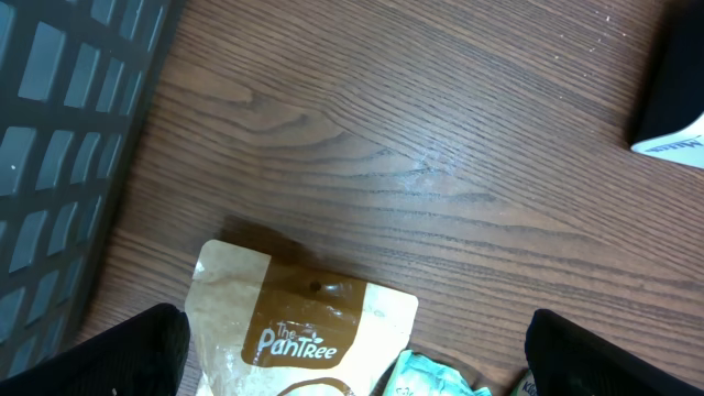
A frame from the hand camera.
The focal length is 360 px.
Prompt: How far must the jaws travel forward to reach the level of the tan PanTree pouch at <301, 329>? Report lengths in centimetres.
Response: 9.6 cm

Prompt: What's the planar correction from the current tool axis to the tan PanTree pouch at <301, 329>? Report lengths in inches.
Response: Left by 1.3 in, then down by 4.0 in

